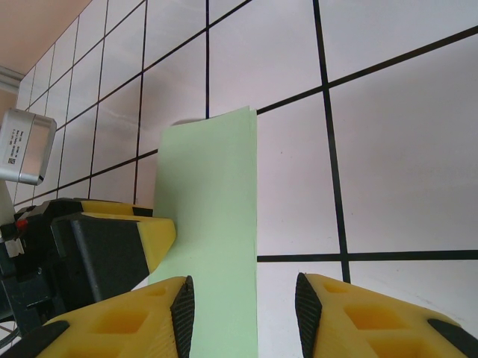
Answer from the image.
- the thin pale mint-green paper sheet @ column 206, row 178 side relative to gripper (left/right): Left.
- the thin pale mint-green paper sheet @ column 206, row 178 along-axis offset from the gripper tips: 14 centimeters.
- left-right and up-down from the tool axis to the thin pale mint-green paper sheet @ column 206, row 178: Left 3 centimeters, then down 3 centimeters.
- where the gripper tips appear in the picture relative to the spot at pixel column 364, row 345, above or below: Above.
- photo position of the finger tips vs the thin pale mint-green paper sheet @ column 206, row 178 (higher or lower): Lower.
